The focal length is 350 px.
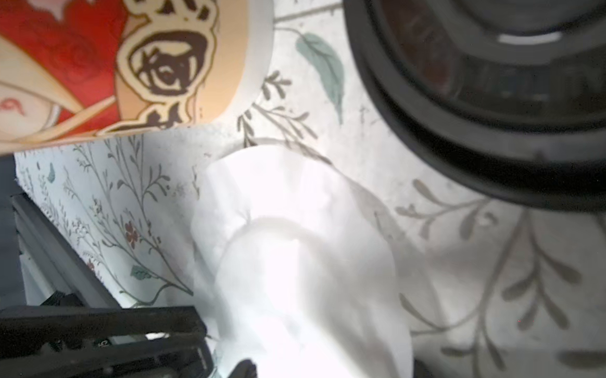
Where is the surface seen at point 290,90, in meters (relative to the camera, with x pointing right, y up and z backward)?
(-0.003, 0.029, -0.109)

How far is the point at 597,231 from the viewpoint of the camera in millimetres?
60

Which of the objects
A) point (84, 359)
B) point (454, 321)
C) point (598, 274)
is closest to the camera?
point (598, 274)

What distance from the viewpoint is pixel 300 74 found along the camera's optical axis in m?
0.10

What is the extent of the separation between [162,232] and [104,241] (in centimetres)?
8.7

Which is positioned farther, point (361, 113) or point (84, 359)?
point (84, 359)

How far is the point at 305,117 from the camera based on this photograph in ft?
0.35

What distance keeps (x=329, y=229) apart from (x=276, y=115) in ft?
0.13

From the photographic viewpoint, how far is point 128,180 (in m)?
0.20

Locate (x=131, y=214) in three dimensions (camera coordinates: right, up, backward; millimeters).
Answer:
(-96, -14, -210)

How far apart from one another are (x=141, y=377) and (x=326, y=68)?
0.379 ft

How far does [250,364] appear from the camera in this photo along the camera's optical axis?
0.306 ft

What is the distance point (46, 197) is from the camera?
341mm

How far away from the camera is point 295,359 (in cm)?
12.7

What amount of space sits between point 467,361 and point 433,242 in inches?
1.11

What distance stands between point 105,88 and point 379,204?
0.07 m

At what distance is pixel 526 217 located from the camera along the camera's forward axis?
0.224 ft

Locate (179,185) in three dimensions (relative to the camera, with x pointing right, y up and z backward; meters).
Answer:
(-0.056, 0.002, -0.167)

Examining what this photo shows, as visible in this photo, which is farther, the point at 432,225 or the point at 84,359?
the point at 84,359

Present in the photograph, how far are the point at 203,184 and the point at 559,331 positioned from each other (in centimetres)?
13.0

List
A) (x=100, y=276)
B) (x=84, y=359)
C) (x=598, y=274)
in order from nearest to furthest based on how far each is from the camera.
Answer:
(x=598, y=274) < (x=84, y=359) < (x=100, y=276)

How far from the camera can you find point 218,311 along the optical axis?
0.16m

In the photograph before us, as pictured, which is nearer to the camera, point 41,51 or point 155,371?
point 41,51
